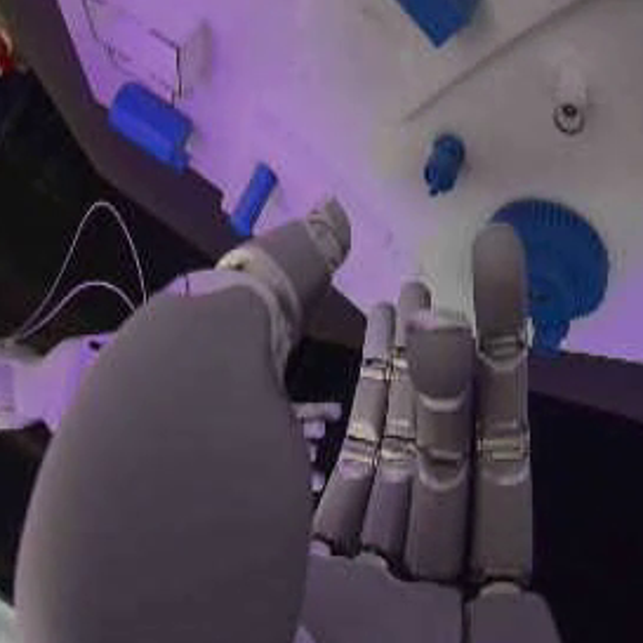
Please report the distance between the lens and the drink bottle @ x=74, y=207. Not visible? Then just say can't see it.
can't see it

At what distance from the camera does the blue gear @ x=552, y=262 appear? Not visible? Then just say can't see it.
11.6 cm

From this vantage point, how far off is the point at x=378, y=74?
11.0 cm

